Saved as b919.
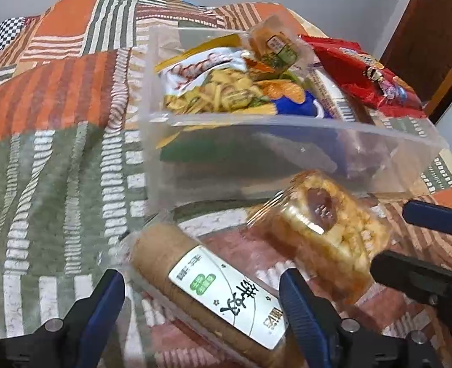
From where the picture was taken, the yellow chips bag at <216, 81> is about 138 mm away.
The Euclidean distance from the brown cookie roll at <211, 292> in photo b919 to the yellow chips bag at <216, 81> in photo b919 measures 110 mm.
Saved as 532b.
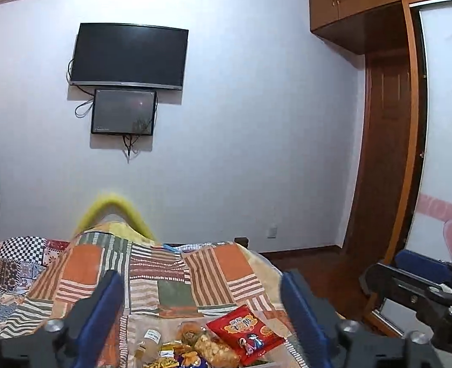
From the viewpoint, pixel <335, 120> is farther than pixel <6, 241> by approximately 1358 mm.
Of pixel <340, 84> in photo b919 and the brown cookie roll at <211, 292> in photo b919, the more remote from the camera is pixel <340, 84> in photo b919.
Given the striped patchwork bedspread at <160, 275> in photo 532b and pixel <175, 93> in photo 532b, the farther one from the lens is pixel <175, 93> in photo 532b.
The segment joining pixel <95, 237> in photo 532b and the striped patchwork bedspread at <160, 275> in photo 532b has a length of 308 mm.
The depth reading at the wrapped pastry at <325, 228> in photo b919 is 136 mm.
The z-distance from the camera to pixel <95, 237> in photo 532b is 855 mm.
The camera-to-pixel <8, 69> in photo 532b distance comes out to 1151 mm.
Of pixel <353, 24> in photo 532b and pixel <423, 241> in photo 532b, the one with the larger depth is pixel <353, 24> in photo 532b.
